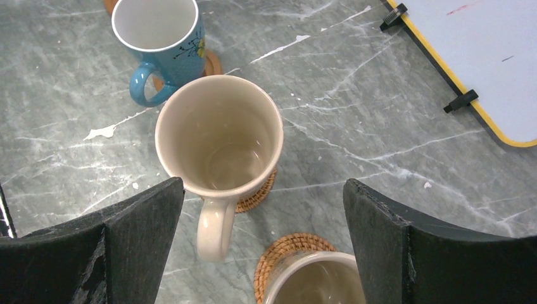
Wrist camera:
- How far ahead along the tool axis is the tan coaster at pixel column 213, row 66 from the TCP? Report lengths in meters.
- Around 0.241 m to go.
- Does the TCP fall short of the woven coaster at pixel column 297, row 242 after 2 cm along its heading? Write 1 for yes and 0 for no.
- 1
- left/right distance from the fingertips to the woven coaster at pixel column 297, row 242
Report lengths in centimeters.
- From here, 3.3 cm right.
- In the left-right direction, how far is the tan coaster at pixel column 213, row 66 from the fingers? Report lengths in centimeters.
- 7.5 cm left, approximately.
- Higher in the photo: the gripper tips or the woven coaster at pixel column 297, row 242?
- The gripper tips are higher in the photo.
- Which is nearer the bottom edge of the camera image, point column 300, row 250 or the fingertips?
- Point column 300, row 250 is nearer the bottom of the camera image than the fingertips.
